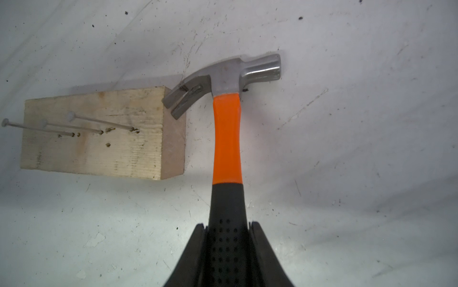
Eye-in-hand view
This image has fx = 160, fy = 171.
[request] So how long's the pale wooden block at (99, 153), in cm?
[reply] 16.3 cm
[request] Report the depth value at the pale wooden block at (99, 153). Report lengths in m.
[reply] 0.163 m
